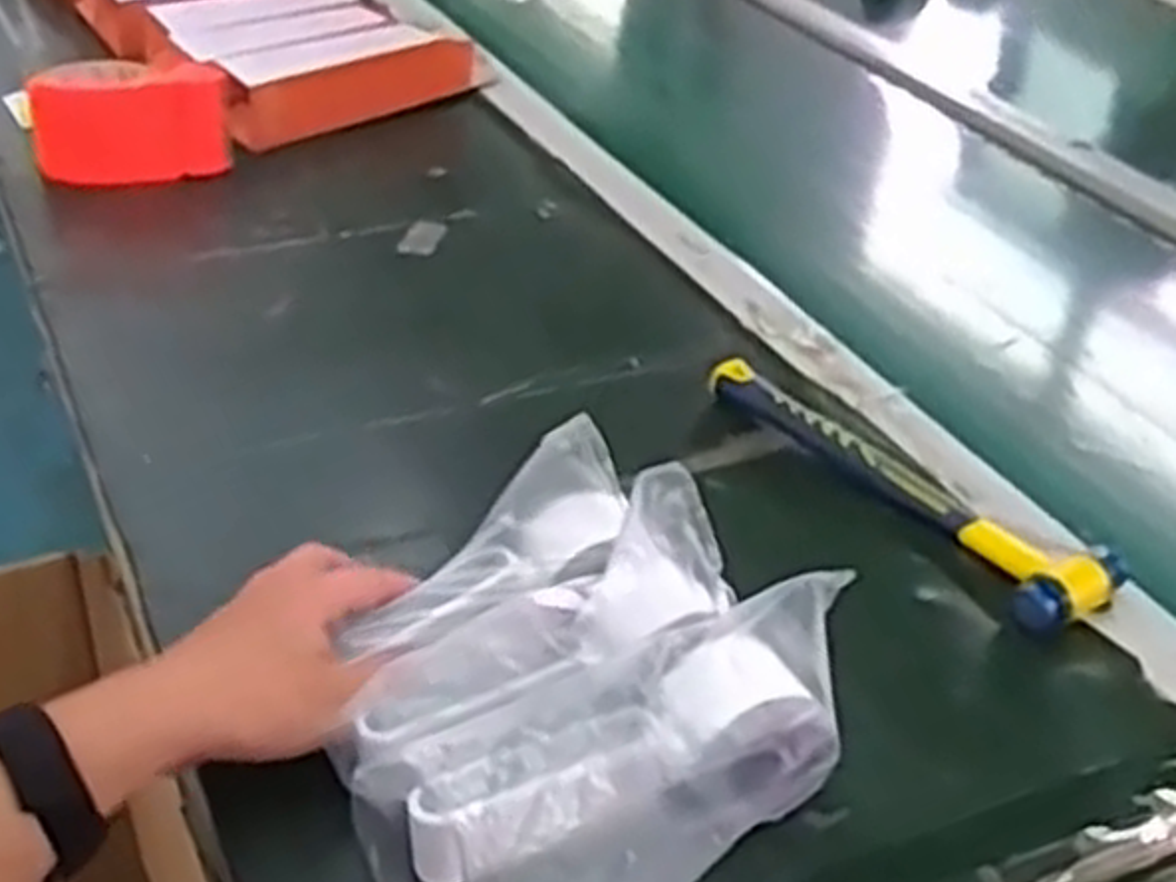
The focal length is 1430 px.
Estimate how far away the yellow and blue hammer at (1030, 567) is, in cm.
72.7
